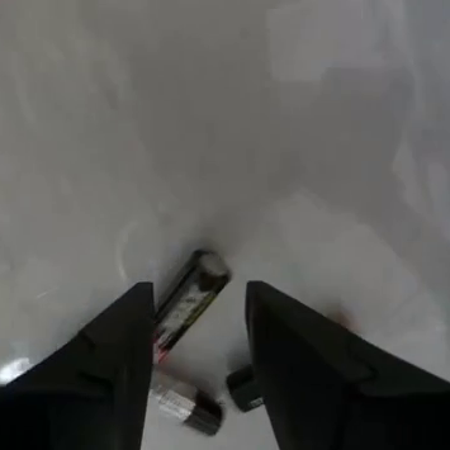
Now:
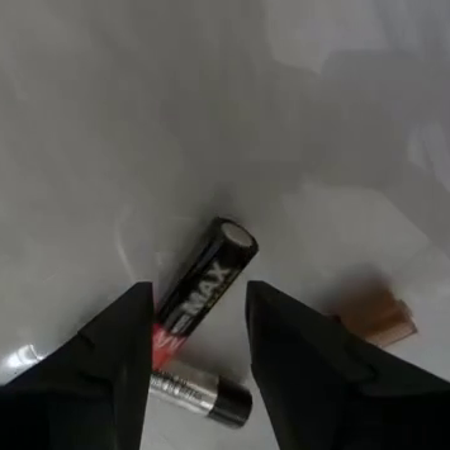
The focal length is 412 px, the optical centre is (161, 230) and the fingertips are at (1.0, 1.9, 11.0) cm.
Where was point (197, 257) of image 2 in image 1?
[178, 283]
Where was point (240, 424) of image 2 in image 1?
[213, 431]
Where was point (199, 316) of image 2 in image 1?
[180, 332]
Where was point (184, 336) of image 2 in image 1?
[166, 349]
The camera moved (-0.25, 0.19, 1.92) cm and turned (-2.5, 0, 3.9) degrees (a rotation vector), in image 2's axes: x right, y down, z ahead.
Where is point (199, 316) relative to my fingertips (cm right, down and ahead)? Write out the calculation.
In image 1: (180, 332)
Lens distortion: small
Corrected for the turn = (180, 332) rotated by (2.5, 0, -3.9) degrees = (186, 312)
Shift in x = 186 - 199 = -13 px
Pixels from centre = 186 - 161 = 25 px
Depth = (focal length * move right - pixels from centre * move ahead) / shift = (412 * (-0.25) - 25 * 1.92) / (-13) = (-103 - 48) / (-13) = -151 / (-13) = 11.6 cm
Right of the camera = (x - centre x) * depth / focal length = (199 - 161) * 11.6 / 412 = 1.1 cm
Down from the camera = (y - centre y) * depth / focal length = (316 - 230) * 11.6 / 412 = 2.4 cm
From the fingertips = (right, down, depth) - fingertips = (1.1, 2.4, 11.6) - (1.0, 1.9, 11.0) = (0.1, 0.5, 0.6) cm
Between the fingers? yes
